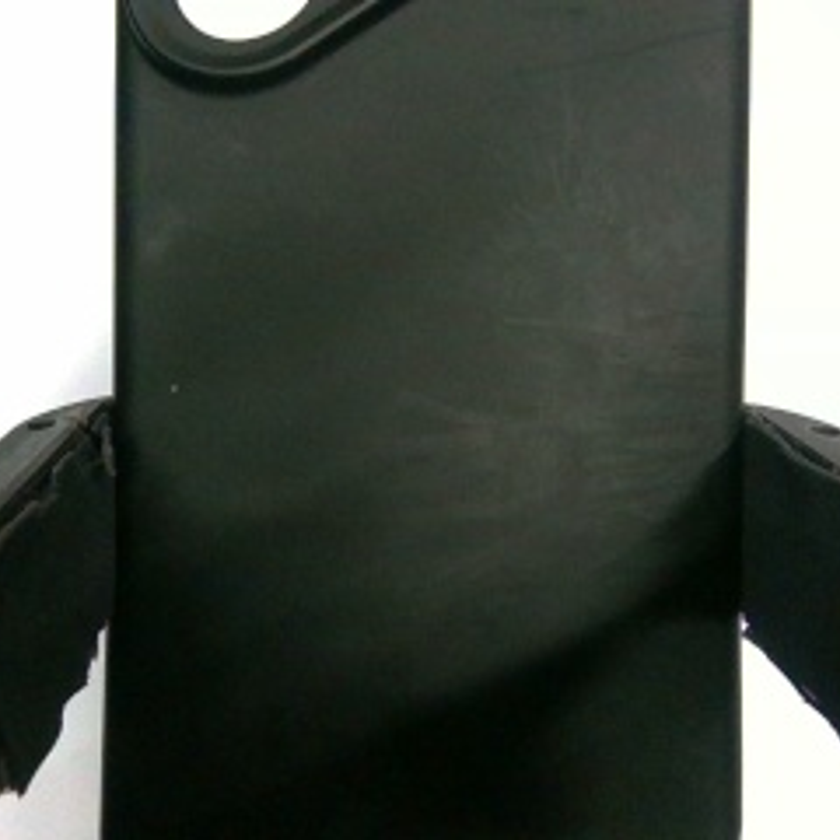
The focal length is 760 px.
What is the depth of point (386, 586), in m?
0.084
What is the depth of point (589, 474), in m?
0.083
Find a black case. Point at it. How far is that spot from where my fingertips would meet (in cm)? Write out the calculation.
Where the fingertips would meet: pixel (415, 471), depth ≈ 11.4 cm
Black case: pixel (435, 176), depth ≈ 8.1 cm
Forward = object depth - fingertip depth = 8.1 - 11.4 = -3.3 cm
Right of the fingertips ≈ 0.0 cm
Down from the fingertips ≈ -3.3 cm
Total distance = √(forward² + right² + down²) = √((-3.3)² + 0.0² + (-3.3)²) = 4.7 cm
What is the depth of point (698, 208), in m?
0.081
